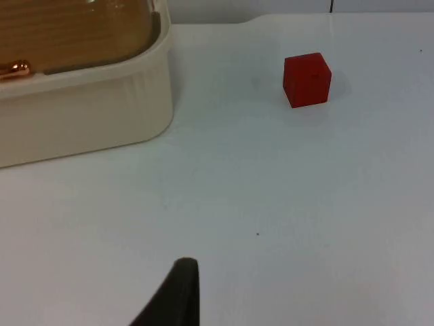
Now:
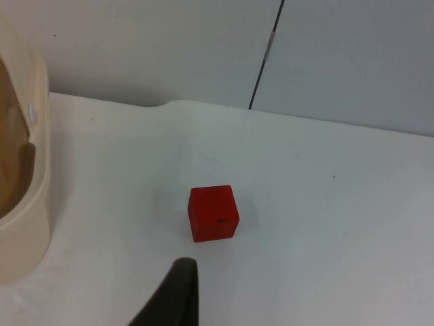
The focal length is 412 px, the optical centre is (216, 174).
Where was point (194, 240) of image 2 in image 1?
[292, 106]
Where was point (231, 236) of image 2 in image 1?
[325, 100]
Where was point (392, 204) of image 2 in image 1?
out of view
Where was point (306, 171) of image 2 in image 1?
[392, 50]
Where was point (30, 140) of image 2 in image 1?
[155, 10]
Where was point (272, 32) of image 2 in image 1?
out of view
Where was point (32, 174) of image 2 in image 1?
[160, 29]
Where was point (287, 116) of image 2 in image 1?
[367, 14]
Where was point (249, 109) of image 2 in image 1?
[330, 12]
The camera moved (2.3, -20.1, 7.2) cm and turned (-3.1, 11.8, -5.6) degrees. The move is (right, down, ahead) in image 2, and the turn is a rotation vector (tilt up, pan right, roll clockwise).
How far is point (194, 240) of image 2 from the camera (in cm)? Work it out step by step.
In image 1: (292, 106)
Lens distortion: small
With the camera's turn undone = (292, 106) rotated by (3.1, -11.8, 5.6) degrees = (214, 88)
Shift in y = 88 - 240 = -152 px
Pixels from centre = 88 - 174 = -86 px
Depth = (focal length * move down - pixels from centre * move ahead) / shift = (412 * (-20.1) - (-86) * 7.2) / (-152) = (-8281.2 - (-619.2)) / (-152) = -7662 / (-152) = 50.4 cm
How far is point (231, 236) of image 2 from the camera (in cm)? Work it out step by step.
In image 1: (325, 100)
Lens distortion: small
With the camera's turn undone = (325, 100) rotated by (3.1, -11.8, 5.6) degrees = (246, 86)
Shift in y = 86 - 236 = -150 px
Pixels from centre = 86 - 174 = -88 px
Depth = (focal length * move down - pixels from centre * move ahead) / shift = (412 * (-20.1) - (-88) * 7.2) / (-150) = (-8281.2 - (-633.6)) / (-150) = -7647.6 / (-150) = 51.0 cm
